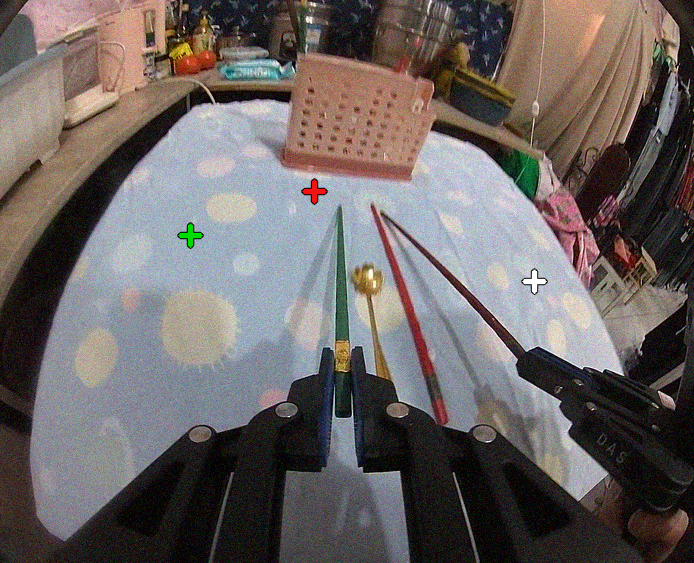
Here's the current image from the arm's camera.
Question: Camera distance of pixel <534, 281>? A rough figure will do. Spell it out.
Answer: three hundred eight millimetres

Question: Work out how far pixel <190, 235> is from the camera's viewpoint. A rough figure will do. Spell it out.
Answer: two hundred thirty-three millimetres

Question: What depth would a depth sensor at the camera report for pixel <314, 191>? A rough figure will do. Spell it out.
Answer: three hundred eleven millimetres

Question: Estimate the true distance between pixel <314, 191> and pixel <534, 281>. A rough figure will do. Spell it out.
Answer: two hundred ninety-eight millimetres

